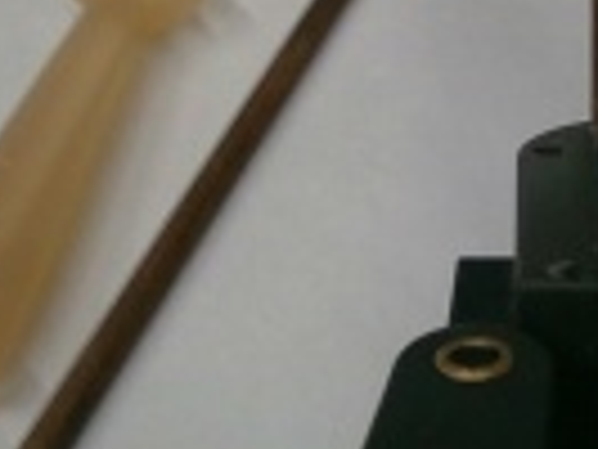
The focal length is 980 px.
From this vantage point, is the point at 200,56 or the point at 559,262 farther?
the point at 200,56

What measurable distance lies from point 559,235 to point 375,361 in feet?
0.24

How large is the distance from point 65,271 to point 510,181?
0.245 feet

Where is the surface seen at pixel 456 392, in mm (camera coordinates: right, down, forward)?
(11, 12, 68)

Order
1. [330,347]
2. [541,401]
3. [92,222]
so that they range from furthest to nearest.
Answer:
1. [92,222]
2. [330,347]
3. [541,401]

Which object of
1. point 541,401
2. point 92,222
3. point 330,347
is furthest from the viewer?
point 92,222

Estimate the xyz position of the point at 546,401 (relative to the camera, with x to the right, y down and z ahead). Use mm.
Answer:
(17, 12, 65)

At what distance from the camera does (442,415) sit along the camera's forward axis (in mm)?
65

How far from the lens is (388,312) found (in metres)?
0.15

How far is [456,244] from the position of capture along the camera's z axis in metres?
0.15

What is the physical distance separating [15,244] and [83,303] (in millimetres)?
15

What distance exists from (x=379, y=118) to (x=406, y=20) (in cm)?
2.0

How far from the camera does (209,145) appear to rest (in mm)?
174

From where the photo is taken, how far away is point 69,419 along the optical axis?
163mm

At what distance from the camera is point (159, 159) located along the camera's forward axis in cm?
17.6

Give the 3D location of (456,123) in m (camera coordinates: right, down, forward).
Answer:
(0.026, -0.017, 0.160)

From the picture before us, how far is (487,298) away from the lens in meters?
0.08

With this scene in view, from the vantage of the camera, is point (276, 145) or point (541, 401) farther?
point (276, 145)

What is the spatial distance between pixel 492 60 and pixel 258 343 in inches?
2.34

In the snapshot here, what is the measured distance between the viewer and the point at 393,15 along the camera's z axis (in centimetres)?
17.2

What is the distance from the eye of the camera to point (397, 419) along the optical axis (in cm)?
6.6

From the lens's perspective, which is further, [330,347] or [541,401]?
[330,347]

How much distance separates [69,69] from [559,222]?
115 millimetres
